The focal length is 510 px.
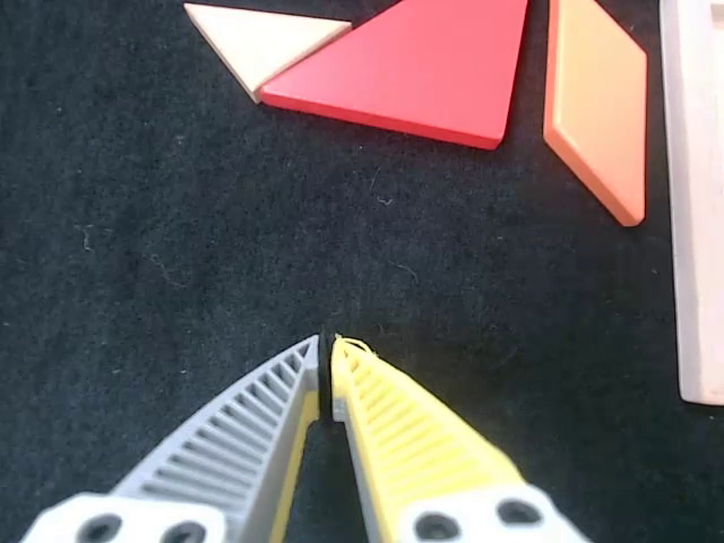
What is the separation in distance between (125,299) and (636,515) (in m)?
0.148

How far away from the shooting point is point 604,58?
148mm

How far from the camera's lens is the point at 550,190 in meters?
0.147

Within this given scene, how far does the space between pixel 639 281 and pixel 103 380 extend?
0.496 feet

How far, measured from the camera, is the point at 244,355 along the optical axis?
143mm

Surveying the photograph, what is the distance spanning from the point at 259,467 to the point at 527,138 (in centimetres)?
11.5

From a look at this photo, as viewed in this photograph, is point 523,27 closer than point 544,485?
No

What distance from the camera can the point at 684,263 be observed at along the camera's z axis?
0.455 feet

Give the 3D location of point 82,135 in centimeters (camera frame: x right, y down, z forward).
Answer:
(-7.9, -3.8, 15.2)

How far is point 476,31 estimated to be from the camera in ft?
0.496

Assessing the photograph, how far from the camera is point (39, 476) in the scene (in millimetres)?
141

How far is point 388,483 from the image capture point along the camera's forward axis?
85 mm

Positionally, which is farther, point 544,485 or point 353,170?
point 353,170

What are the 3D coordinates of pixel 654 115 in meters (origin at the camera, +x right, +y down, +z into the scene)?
(0.087, -0.043, 0.148)

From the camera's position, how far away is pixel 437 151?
5.88 inches

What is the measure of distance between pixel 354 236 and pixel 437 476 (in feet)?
0.253

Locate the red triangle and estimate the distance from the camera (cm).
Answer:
(419, 62), 15.1 cm
